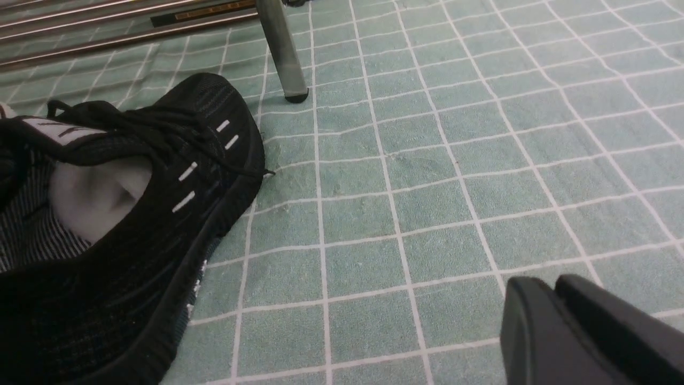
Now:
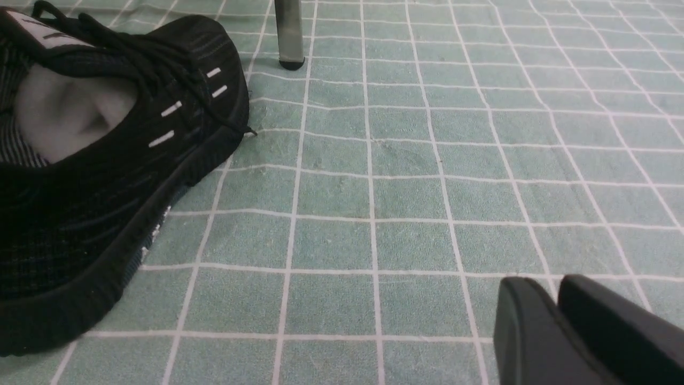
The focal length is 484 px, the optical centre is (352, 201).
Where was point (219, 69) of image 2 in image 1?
[228, 121]
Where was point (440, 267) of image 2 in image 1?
[473, 270]
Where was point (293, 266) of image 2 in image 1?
[329, 295]
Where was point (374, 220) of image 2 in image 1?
[400, 235]
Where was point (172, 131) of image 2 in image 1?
[192, 192]
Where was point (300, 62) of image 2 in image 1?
[305, 93]
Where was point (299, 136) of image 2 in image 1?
[315, 166]
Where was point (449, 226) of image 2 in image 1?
[476, 226]
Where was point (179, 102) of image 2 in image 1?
[195, 163]
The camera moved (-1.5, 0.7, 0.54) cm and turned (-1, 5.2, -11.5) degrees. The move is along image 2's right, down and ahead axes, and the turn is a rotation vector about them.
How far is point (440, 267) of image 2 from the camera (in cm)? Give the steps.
In image 1: (473, 270)
Lens distortion: small
Corrected for the turn = (473, 270) rotated by (1, -5.2, 11.5) degrees = (412, 278)
Shift in x = 412 - 440 = -28 px
Pixels from centre = 412 - 352 = 60 px
Depth = (focal length * move right - pixels from centre * move ahead) / shift = (484 * (-1.5) - 60 * 0.54) / (-28) = (-726 - 32.4) / (-28) = -758.4 / (-28) = 27.1 cm
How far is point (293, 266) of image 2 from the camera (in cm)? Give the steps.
In image 1: (329, 295)
Lens distortion: small
Corrected for the turn = (329, 295) rotated by (1, -5.2, 11.5) degrees = (267, 276)
Shift in x = 267 - 293 = -26 px
Pixels from centre = 267 - 352 = -85 px
Depth = (focal length * move right - pixels from centre * move ahead) / shift = (484 * (-1.5) - (-85) * 0.54) / (-26) = (-726 - (-45.9)) / (-26) = -680.1 / (-26) = 26.2 cm
